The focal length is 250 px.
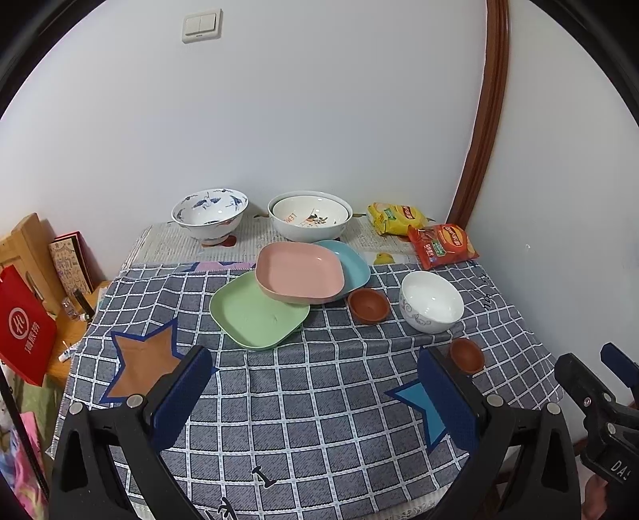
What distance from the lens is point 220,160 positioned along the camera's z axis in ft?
1.746

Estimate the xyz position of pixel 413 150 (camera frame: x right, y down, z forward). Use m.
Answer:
(0.283, -0.373, 0.608)

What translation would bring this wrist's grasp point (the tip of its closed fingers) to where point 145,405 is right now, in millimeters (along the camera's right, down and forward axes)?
(-57, 7, -71)

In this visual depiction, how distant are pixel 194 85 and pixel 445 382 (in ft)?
2.195

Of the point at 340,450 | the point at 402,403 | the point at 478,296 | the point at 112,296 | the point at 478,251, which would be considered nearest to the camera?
the point at 340,450

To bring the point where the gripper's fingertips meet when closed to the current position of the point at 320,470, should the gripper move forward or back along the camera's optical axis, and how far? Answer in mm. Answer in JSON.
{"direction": "forward", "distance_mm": 96}

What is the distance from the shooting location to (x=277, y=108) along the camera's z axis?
479mm

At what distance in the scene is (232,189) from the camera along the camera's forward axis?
589 millimetres

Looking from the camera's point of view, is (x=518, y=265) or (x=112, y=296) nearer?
(x=112, y=296)

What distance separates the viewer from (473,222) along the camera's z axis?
2.332 feet

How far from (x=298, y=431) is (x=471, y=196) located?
0.832 m

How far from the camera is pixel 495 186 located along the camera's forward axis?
0.582m

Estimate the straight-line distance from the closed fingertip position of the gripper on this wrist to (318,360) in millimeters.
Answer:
223

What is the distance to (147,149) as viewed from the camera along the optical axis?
454 millimetres

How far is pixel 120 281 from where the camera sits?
15.66 inches

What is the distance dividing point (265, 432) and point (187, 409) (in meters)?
0.226

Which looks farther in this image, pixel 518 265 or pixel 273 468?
pixel 518 265

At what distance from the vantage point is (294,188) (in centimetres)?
62.7

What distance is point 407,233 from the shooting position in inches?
24.55

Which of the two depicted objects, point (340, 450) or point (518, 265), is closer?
point (340, 450)

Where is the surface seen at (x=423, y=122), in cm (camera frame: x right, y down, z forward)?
(30.7, -44.6, 55.0)

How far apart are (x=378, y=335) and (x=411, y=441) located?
178mm

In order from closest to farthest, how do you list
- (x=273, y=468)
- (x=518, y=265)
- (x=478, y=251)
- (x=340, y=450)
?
(x=273, y=468) < (x=340, y=450) < (x=518, y=265) < (x=478, y=251)

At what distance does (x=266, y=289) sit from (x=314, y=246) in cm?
14.8

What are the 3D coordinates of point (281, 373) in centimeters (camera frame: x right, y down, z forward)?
(-4.7, 13.0, 31.8)

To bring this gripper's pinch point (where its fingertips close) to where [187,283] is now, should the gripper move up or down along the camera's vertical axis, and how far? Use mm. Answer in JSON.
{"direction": "up", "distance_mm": 26}

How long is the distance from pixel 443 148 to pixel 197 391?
82.0cm
